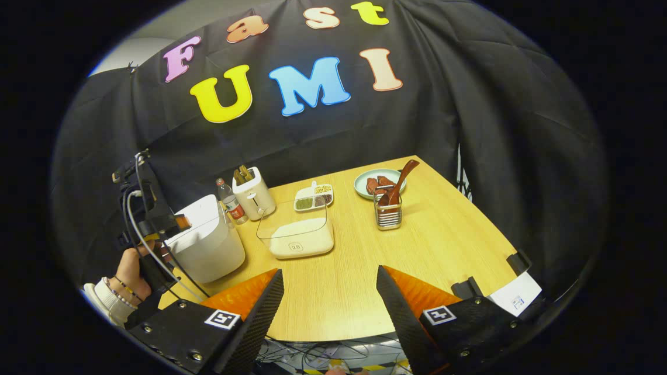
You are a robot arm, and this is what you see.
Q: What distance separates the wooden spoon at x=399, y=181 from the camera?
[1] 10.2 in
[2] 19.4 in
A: [2]
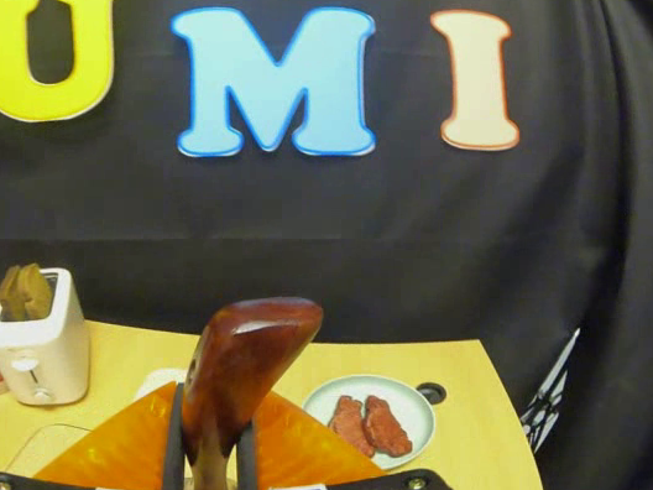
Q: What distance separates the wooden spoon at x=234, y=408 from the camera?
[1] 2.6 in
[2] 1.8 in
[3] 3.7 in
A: [3]
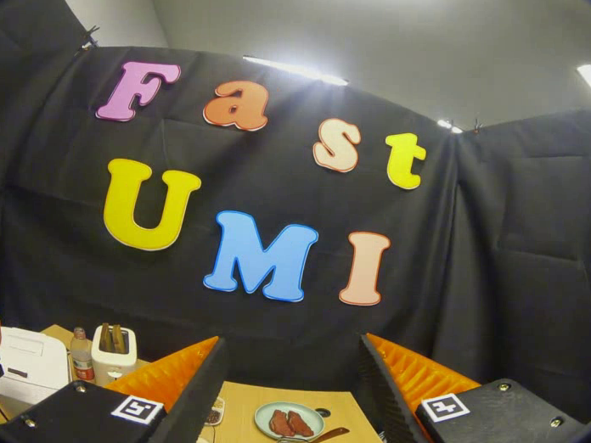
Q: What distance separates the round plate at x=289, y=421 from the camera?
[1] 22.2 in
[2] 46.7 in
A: [1]
